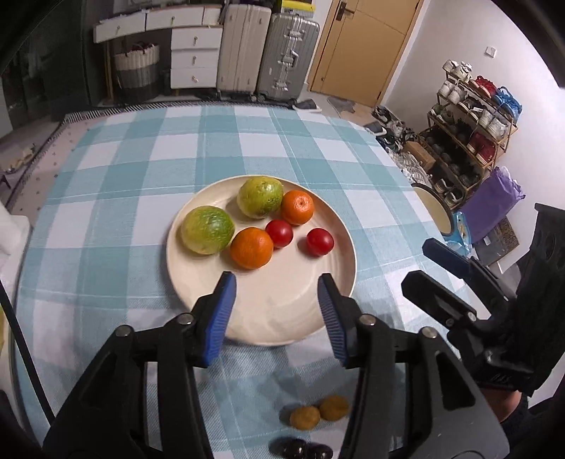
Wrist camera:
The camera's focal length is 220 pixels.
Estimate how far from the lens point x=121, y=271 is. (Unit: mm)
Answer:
183
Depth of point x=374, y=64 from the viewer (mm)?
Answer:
1680
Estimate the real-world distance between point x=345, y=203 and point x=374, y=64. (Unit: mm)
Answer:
2313
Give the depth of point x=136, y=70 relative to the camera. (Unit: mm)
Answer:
988
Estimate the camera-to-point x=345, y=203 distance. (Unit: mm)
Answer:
318
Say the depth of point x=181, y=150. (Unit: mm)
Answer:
313
